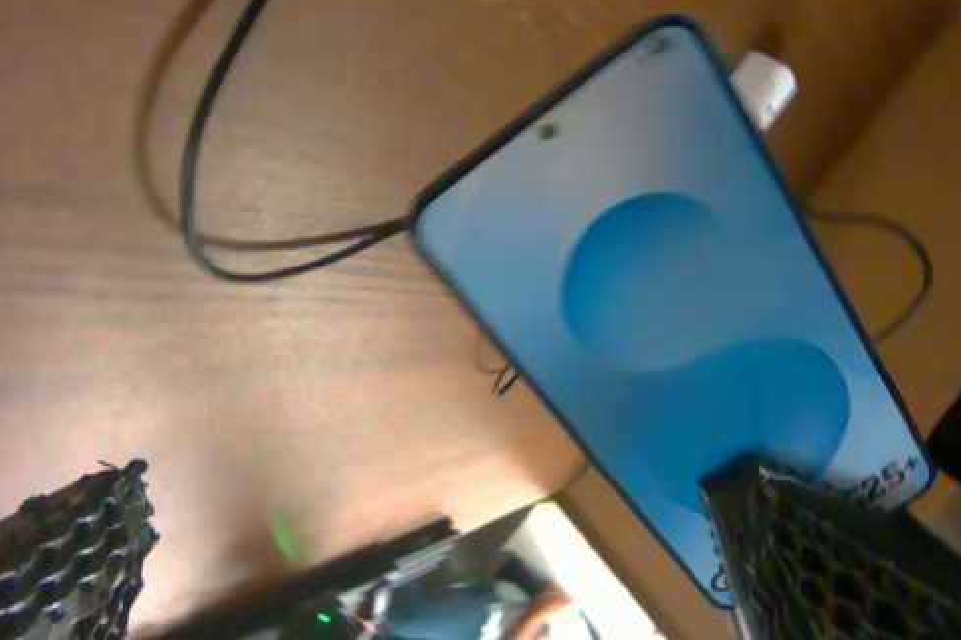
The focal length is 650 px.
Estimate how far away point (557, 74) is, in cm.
34.4
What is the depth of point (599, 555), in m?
1.005
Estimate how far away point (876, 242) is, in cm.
76.2
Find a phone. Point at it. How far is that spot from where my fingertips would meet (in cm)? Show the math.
Where the fingertips would meet: at (452, 512), depth ≈ 9.5 cm
Phone: at (613, 240), depth ≈ 14.5 cm
Forward = object depth − fingertip depth = 14.5 − 9.5 = 5.0 cm
Right of the fingertips ≈ 3.6 cm
Down from the fingertips ≈ -4.4 cm
Distance = √(forward² + right² + down²) = √(5.0² + 3.6² + (-4.4)²) = 7.6 cm
